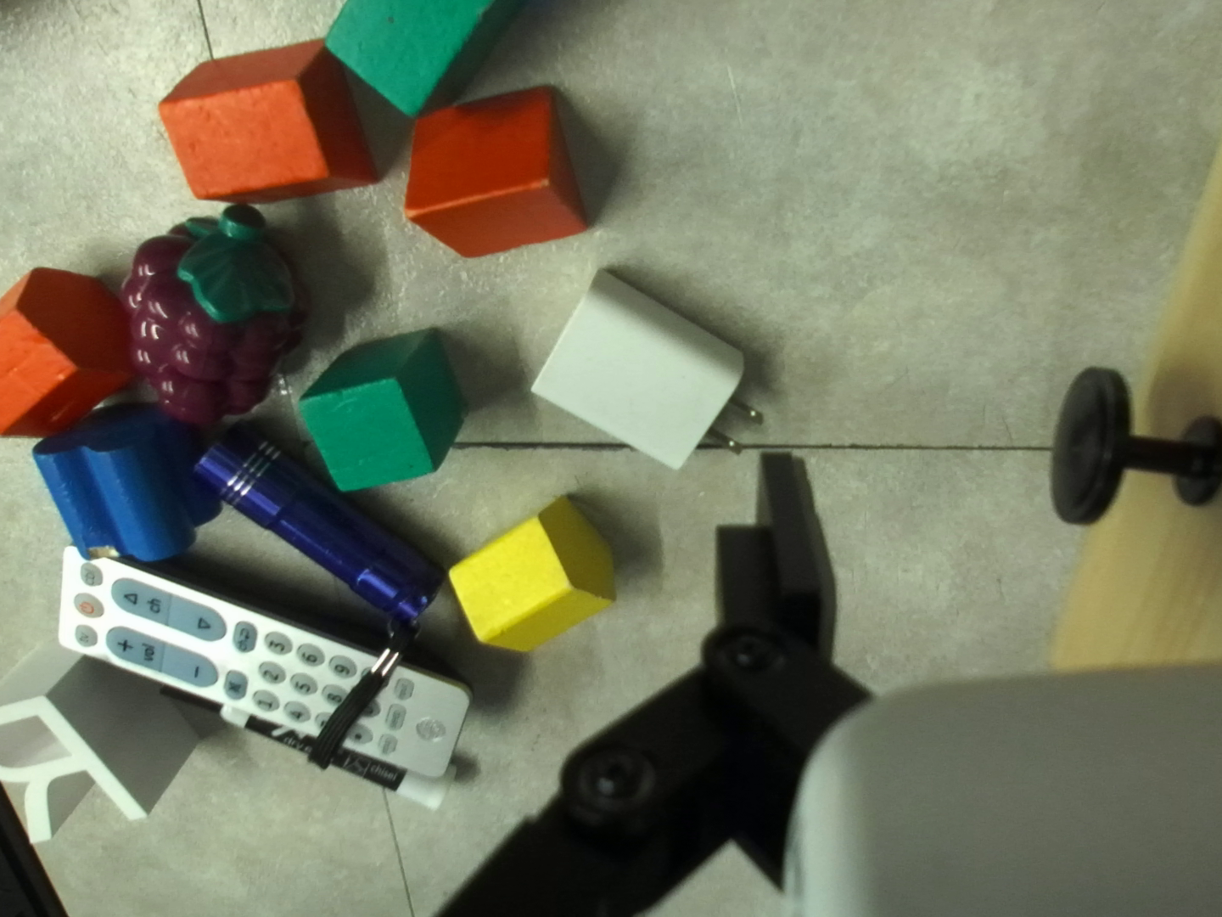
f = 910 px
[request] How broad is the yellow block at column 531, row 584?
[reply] 5.2cm
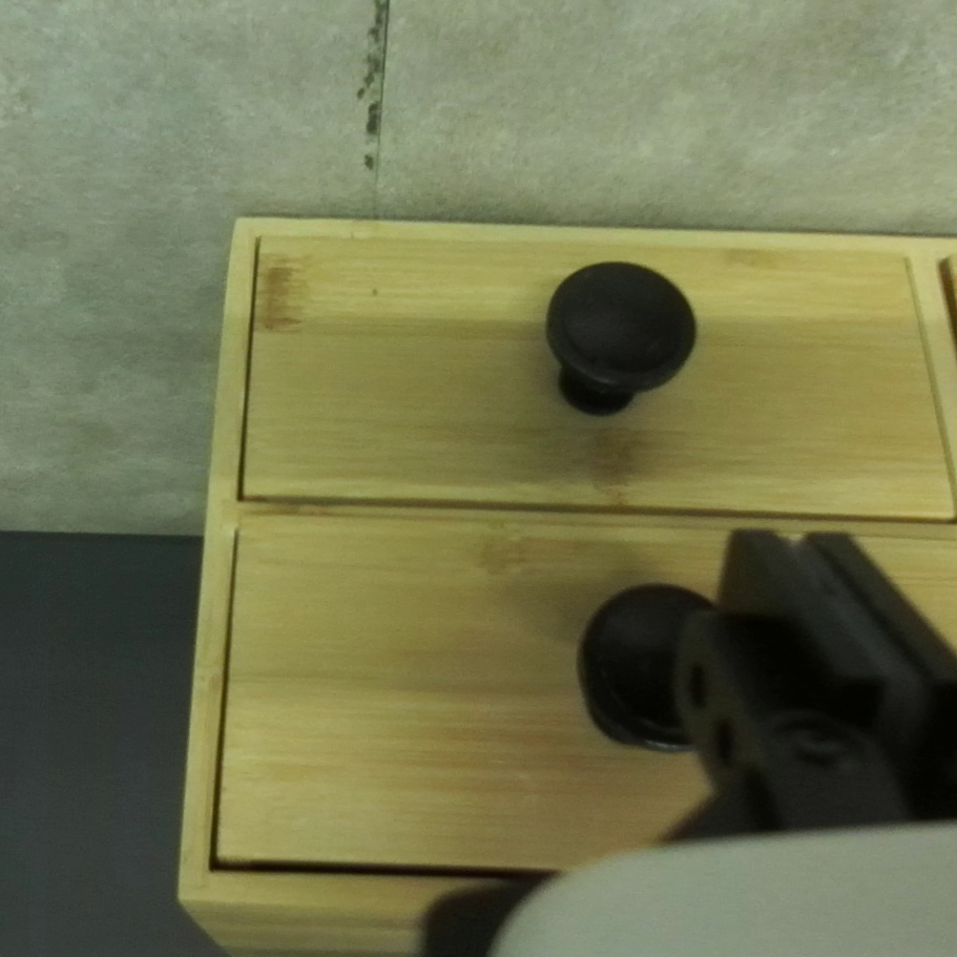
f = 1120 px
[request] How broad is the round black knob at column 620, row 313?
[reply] 3.1cm
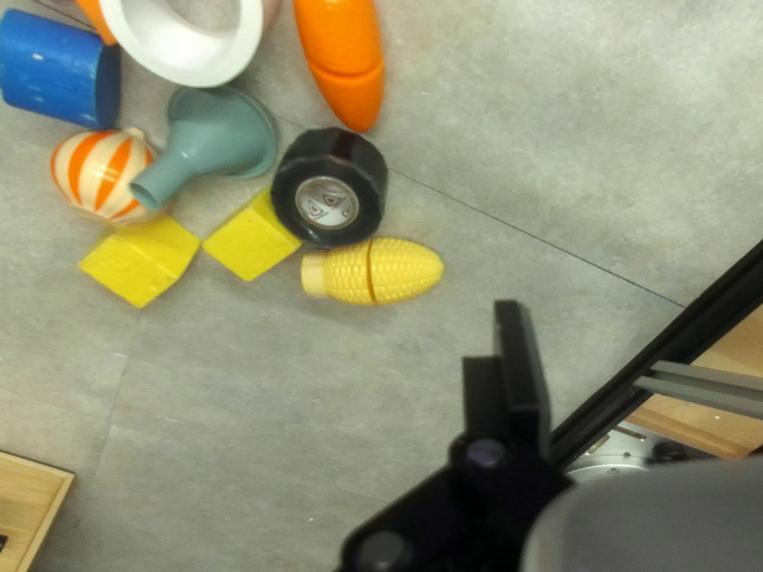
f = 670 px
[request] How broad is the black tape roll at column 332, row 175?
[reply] 5.4cm
